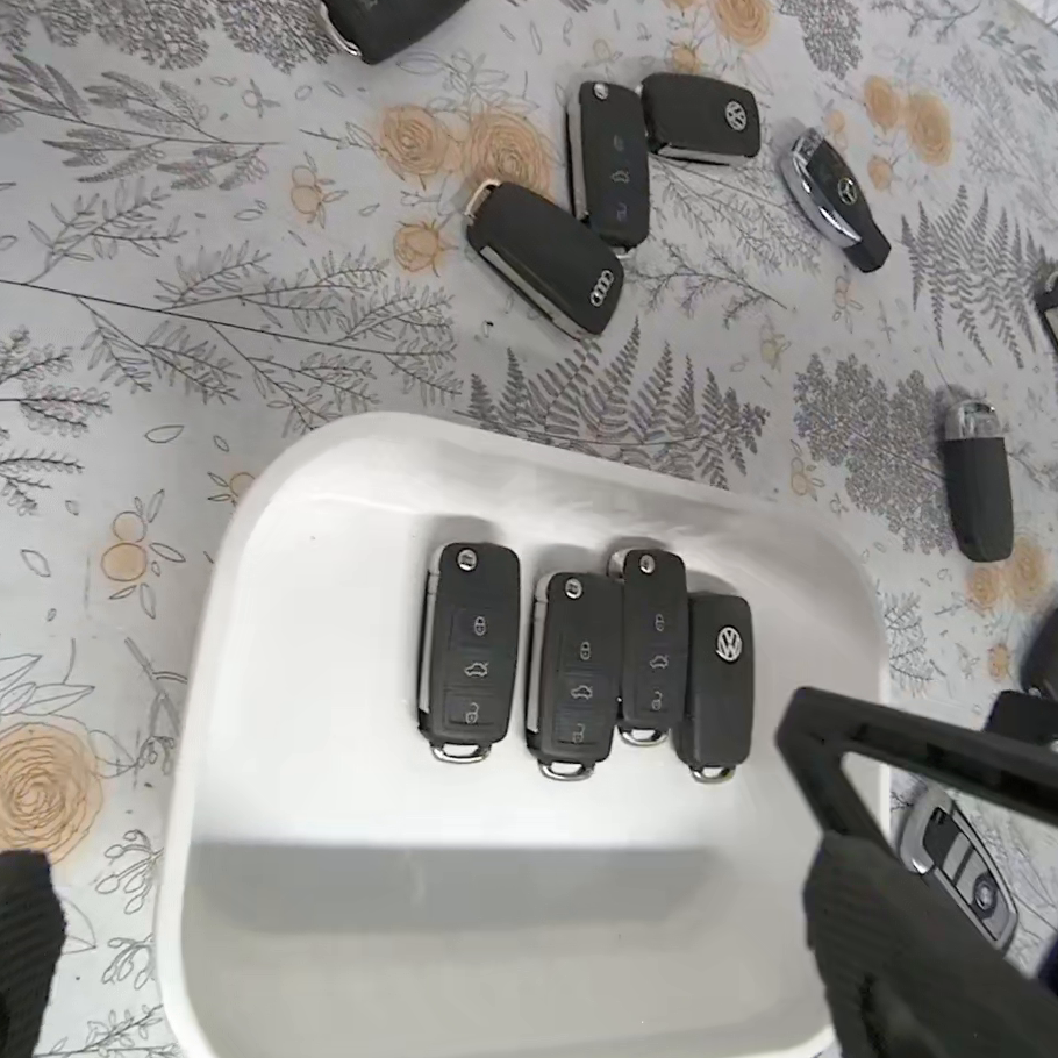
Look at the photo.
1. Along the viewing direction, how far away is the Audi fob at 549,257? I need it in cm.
The Audi fob at 549,257 lies at roughly 30.1 centimetres from the camera.
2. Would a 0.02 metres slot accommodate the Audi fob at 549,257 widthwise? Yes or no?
no
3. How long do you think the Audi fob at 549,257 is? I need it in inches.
From one end to the other, the Audi fob at 549,257 is roughly 2.7 inches.
